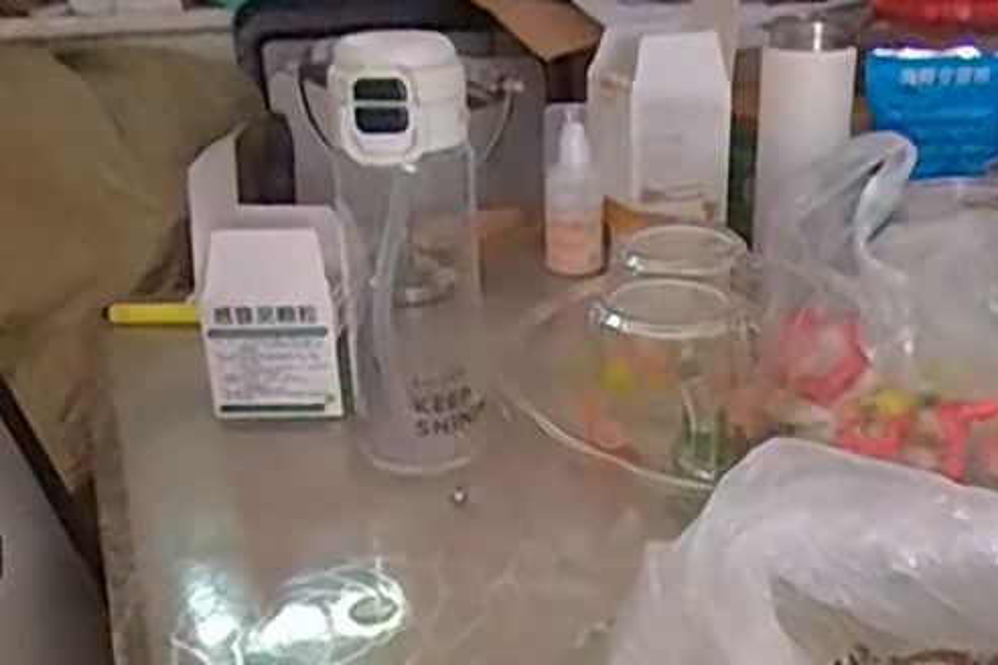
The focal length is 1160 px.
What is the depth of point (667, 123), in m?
0.87
